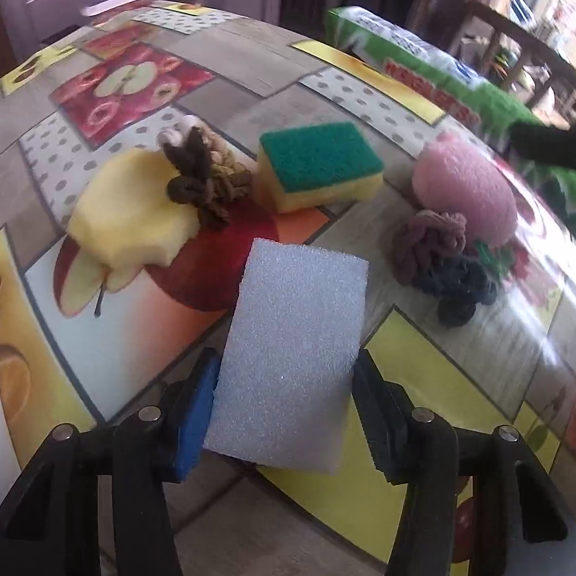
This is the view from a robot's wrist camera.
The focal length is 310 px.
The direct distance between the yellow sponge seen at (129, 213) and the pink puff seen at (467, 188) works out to 165 millimetres.
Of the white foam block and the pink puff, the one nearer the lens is the white foam block.
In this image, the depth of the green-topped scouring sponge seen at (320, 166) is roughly 143 millimetres.
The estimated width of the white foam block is 47 millimetres.
